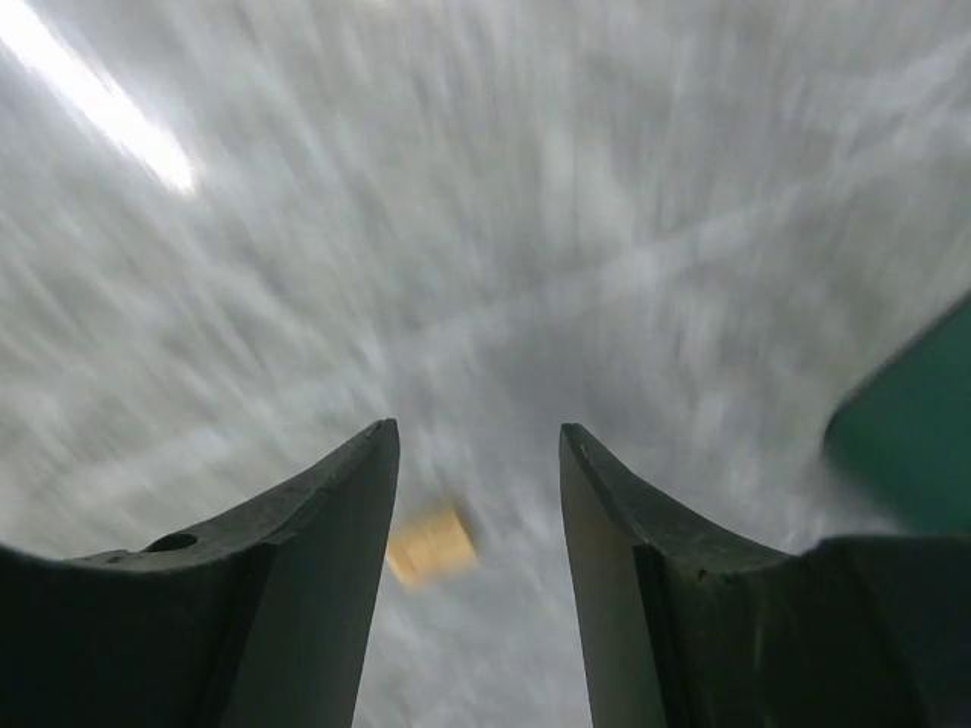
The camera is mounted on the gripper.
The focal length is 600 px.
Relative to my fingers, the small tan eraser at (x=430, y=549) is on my left.
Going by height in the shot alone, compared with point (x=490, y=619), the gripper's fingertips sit higher.
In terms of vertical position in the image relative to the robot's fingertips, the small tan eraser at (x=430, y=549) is further down.
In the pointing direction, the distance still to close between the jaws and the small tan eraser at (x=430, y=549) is 10 millimetres.
